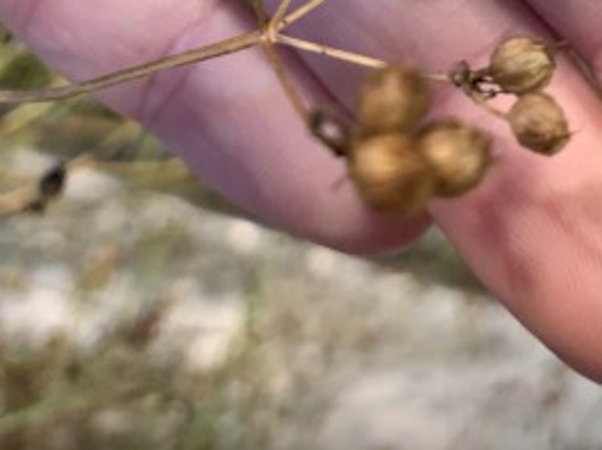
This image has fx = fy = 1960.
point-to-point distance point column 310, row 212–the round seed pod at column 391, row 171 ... 6 cm
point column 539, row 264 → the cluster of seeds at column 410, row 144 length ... 4 cm
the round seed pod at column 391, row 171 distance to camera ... 14 cm
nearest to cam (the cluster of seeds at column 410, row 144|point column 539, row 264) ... The cluster of seeds at column 410, row 144
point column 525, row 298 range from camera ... 18 cm
